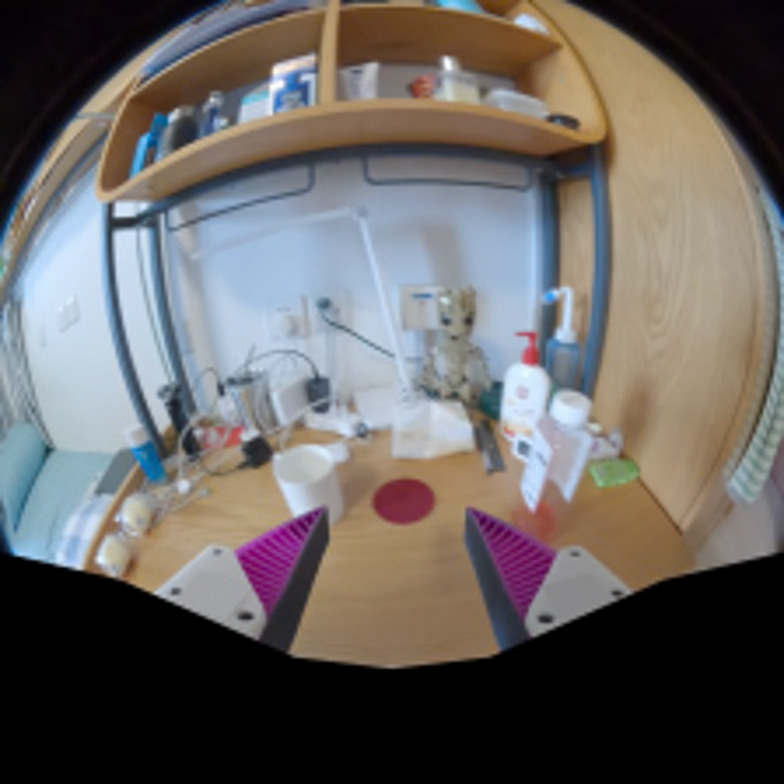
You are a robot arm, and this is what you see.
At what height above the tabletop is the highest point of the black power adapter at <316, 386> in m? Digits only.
0.092
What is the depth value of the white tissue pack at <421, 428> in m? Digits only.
0.474
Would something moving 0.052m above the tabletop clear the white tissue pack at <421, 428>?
No
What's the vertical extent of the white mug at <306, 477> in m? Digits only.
0.088
